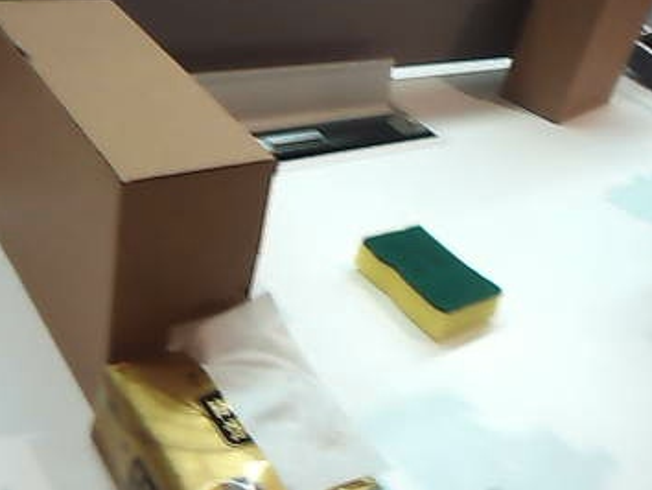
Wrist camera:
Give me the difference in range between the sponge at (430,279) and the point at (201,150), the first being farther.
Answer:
214 mm
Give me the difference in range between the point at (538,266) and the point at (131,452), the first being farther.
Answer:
329 mm
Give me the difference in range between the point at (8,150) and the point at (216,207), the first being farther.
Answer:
105 mm
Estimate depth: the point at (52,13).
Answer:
558 mm
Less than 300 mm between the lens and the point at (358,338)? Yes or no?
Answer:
no
